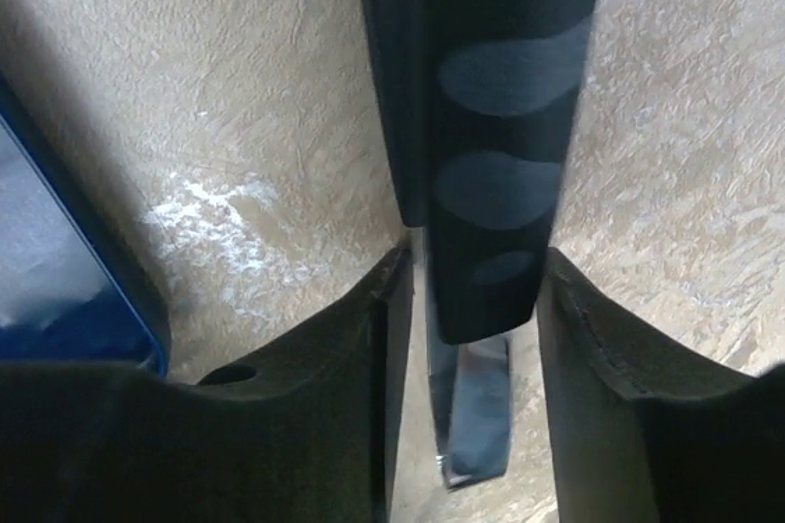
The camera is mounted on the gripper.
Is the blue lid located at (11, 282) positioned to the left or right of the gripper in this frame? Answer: Left
